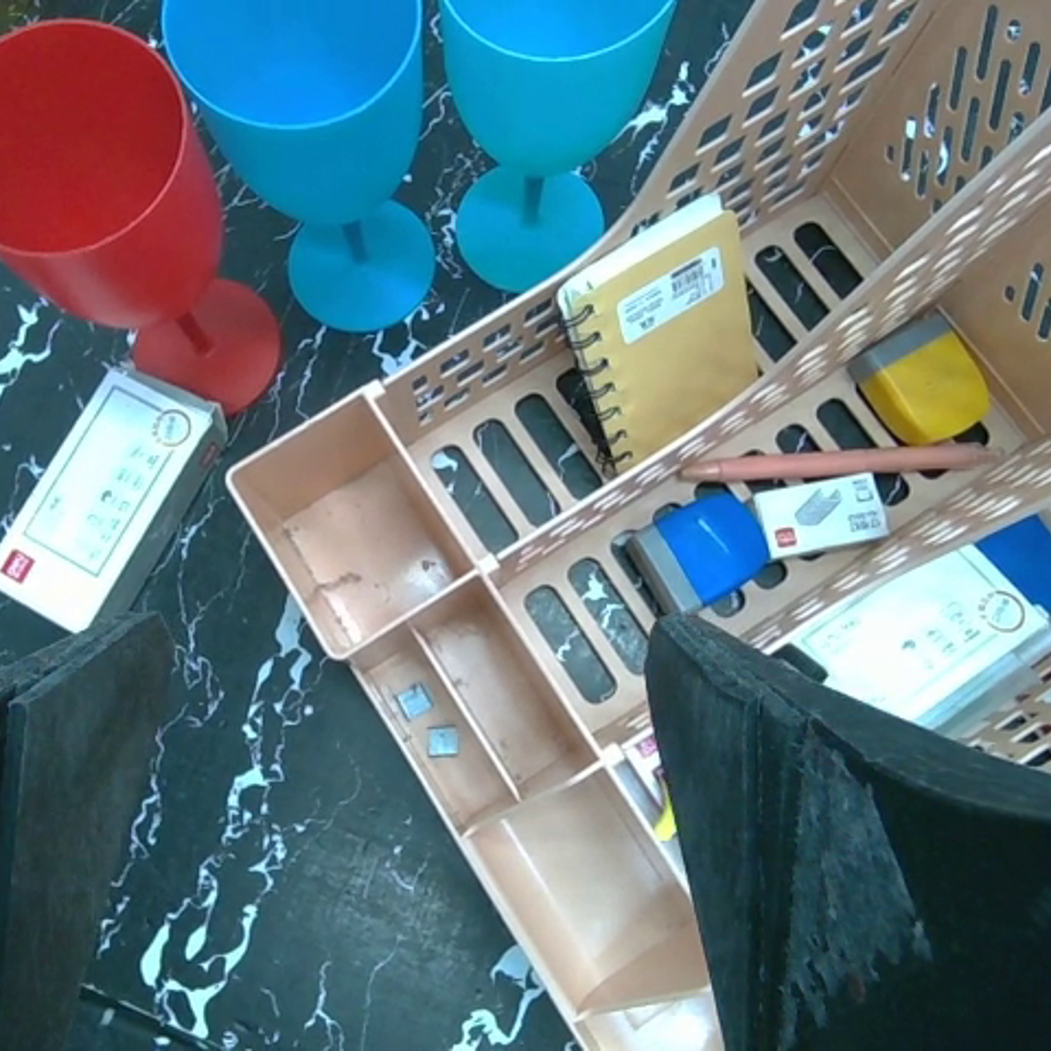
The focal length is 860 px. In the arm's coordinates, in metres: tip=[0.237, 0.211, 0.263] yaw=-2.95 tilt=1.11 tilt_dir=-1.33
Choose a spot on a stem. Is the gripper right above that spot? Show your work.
Stem: pixel (535, 206)
Going straight down, the gripper lands at: (456, 688)
Gap right in the image: about 0.038 m
Gap up in the image: about 0.229 m
Image right, in the arm's axes = (cos(yaw), sin(yaw)) = (cos(-2.95), sin(-2.95)) = (-0.982, -0.190)
Image up, in the arm's axes = (-sin(yaw), cos(yaw)) = (0.190, -0.982)
Move = gap right * image right + gap up * image up = 0.038 * (-0.982, -0.190) + 0.229 * (0.190, -0.982) = (0.006, -0.232) m
Goal = tip + move = (0.237, 0.211) + (0.006, -0.232) = (0.243, -0.021) m
Length of the move = sqrt(0.006^2 + (-0.232)^2) = 0.232 m
Lined up (within 0.02 m)? 0.232 >= 0.02, so no
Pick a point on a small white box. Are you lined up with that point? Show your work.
Small white box: pixel (77, 557)
Going straight down, the gripper lands at: (456, 688)
Gap right in the image: about -0.166 m
Gap up in the image: about 0.059 m
Image right, in the arm's axes = (cos(yaw), sin(yaw)) = (cos(-2.95), sin(-2.95)) = (-0.982, -0.190)
Image up, in the arm's axes = (-sin(yaw), cos(yaw)) = (0.190, -0.982)
Move = gap right * image right + gap up * image up = -0.166 * (-0.982, -0.190) + 0.059 * (0.190, -0.982) = (0.174, -0.026) m
Goal = tip + move = (0.237, 0.211) + (0.174, -0.026) = (0.411, 0.185) m
Length of the move = sqrt(0.174^2 + (-0.026)^2) = 0.176 m
Lined up (within 0.02 m)? 0.176 >= 0.02, so no
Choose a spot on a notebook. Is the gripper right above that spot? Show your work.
Notebook: pixel (655, 316)
Going straight down, the gripper lands at: (456, 688)
Gap right in the image: about 0.083 m
Gap up in the image: about 0.148 m
Image right, in the arm's axes = (cos(yaw), sin(yaw)) = (cos(-2.95), sin(-2.95)) = (-0.982, -0.190)
Image up, in the arm's axes = (-sin(yaw), cos(yaw)) = (0.190, -0.982)
Move = gap right * image right + gap up * image up = 0.083 * (-0.982, -0.190) + 0.148 * (0.190, -0.982) = (-0.053, -0.161) m
Goal = tip + move = (0.237, 0.211) + (-0.053, -0.161) = (0.184, 0.050) m
Length of the move = sqrt((-0.053)^2 + (-0.161)^2) = 0.169 m
Lined up (within 0.02 m)? 0.169 >= 0.02, so no
